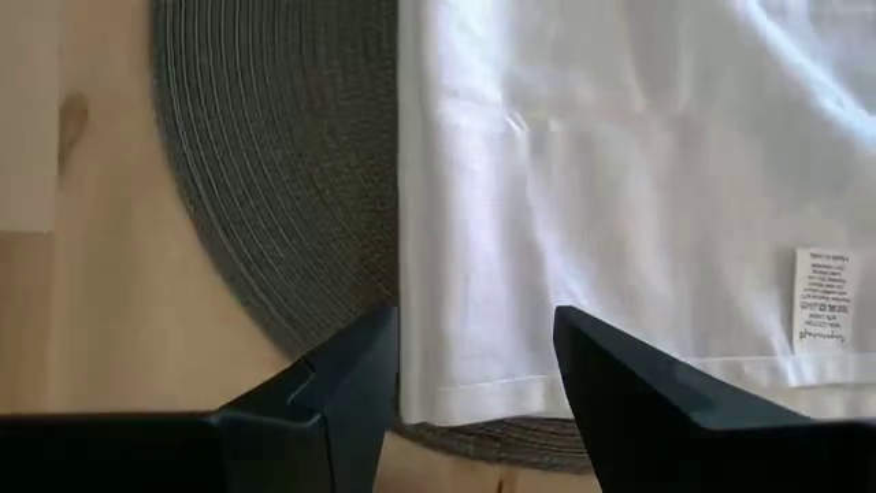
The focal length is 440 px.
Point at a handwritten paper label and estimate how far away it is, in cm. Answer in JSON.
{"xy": [828, 267], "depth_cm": 18.7}
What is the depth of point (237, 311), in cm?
17.4
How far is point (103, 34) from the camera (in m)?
0.18
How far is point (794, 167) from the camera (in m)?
0.19
